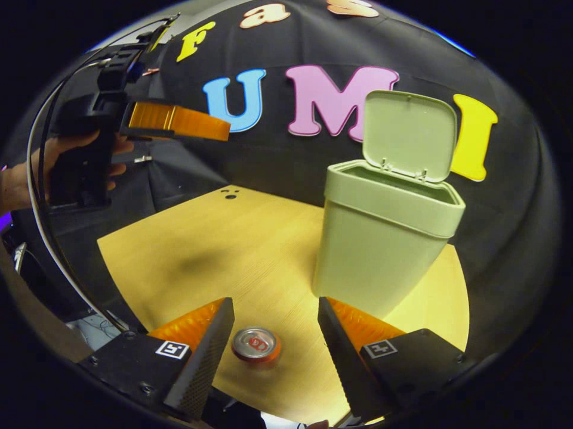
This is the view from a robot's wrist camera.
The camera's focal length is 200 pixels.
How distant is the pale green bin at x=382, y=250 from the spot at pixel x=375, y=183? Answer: 10.5 cm
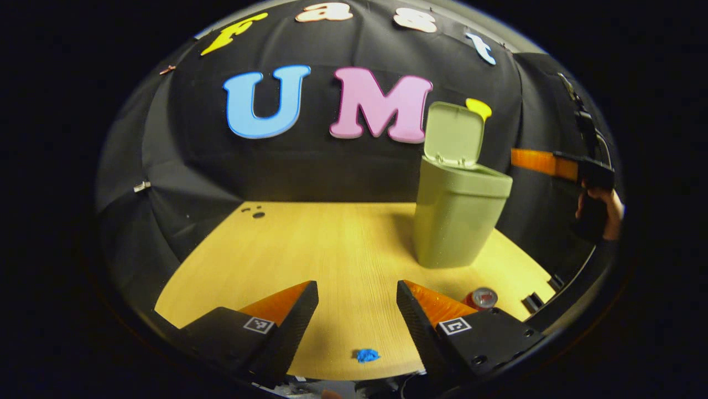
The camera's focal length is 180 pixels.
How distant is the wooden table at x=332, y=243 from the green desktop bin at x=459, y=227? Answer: 34.9 cm
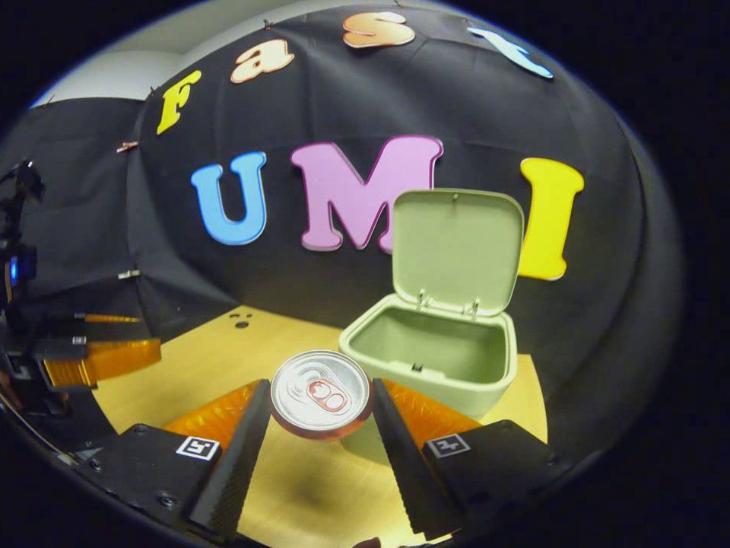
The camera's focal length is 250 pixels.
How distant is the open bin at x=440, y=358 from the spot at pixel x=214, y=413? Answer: 43.2 cm
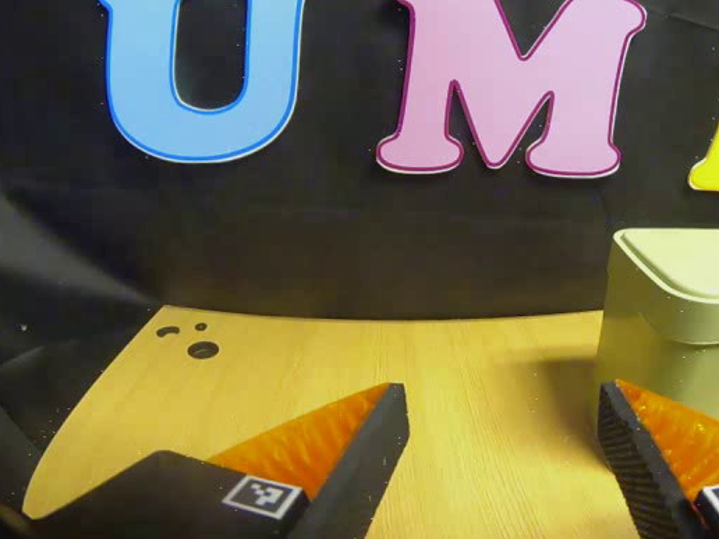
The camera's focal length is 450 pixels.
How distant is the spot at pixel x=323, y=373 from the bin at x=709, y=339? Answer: 51.5 cm
